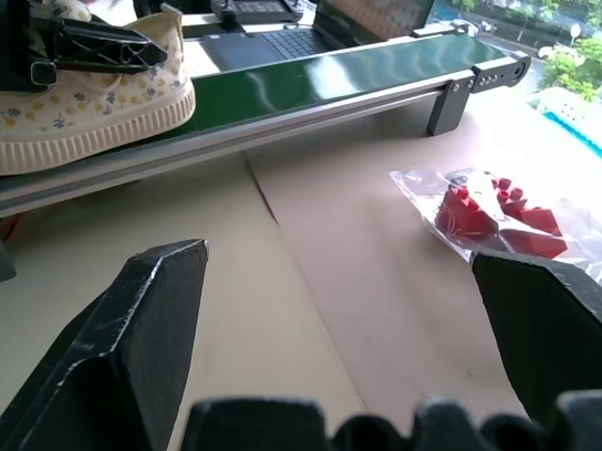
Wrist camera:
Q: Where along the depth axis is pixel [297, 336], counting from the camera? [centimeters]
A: 27.5 cm.
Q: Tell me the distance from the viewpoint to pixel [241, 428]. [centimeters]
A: 4.6 cm.
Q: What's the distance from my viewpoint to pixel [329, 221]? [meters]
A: 0.364 m.
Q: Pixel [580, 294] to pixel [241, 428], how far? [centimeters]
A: 5.5 cm.
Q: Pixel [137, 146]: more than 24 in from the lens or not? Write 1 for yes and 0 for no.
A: 0
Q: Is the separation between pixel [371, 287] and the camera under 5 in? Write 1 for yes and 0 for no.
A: 0
